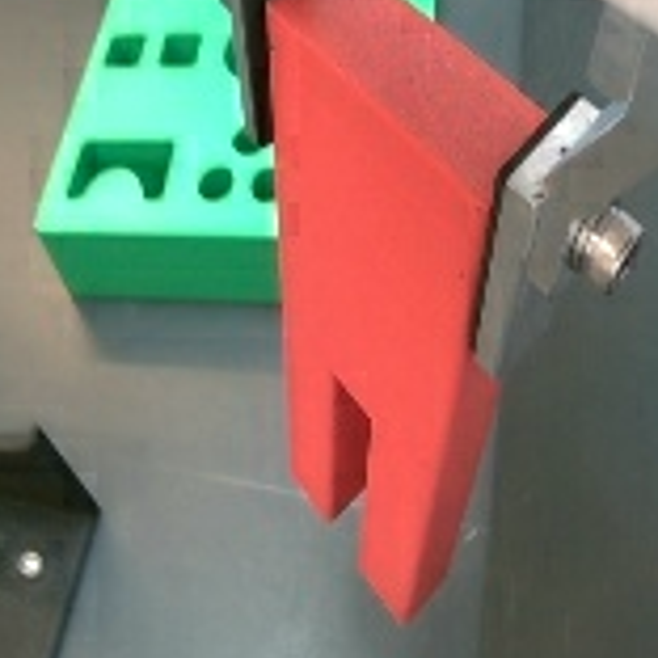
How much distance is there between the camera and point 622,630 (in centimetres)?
24.8

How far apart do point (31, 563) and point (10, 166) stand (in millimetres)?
243

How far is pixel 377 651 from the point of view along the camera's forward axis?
31.7 cm

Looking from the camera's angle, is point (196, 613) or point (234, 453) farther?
point (234, 453)

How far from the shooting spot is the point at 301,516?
350 mm

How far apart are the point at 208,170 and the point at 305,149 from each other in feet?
0.84

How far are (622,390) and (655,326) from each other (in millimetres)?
26

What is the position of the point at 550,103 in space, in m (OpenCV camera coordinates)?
(0.147, -0.112, 0.429)

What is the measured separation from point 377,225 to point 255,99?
0.04m

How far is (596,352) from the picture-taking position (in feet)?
1.02

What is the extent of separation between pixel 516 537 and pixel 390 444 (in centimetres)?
15.8

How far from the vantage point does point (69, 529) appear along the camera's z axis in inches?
13.87

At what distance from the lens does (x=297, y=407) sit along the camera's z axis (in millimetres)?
223

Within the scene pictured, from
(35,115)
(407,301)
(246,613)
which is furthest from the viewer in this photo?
(35,115)

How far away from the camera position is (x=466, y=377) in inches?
5.71

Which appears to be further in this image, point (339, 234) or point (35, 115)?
point (35, 115)

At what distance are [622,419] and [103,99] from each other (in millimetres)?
341

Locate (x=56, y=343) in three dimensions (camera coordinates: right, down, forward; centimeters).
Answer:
(-16.8, 0.7, 41.3)

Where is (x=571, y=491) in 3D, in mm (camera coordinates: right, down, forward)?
(110, 55, 294)

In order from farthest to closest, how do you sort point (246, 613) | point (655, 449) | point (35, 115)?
point (35, 115), point (246, 613), point (655, 449)

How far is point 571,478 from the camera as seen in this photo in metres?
0.30

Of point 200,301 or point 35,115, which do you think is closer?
point 200,301

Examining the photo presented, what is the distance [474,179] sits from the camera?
114mm
